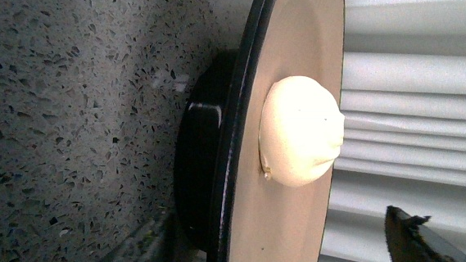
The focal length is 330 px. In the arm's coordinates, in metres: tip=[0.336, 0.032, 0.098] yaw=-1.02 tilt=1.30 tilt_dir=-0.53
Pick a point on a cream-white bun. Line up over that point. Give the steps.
Cream-white bun: at (301, 129)
Going straight down, the gripper lands at: (140, 201)
Offset right in the image ~ 0.051 m
Offset up in the image ~ 0.026 m
Image right, in the arm's axes = (cos(yaw), sin(yaw)) = (cos(-1.02), sin(-1.02)) = (0.523, -0.852)
Image up, in the arm's axes = (-sin(yaw), cos(yaw)) = (0.852, 0.523)
Move = offset right * image right + offset up * image up = 0.051 * (0.523, -0.852) + 0.026 * (0.852, 0.523) = (0.049, -0.030) m
Goal = tip + move = (0.336, 0.032) + (0.049, -0.030) = (0.385, 0.002) m
Distance to move = sqrt(0.049**2 + (-0.030)**2) = 0.057 m
Lined up already (within 0.02 m)? 0.057 >= 0.02, so no
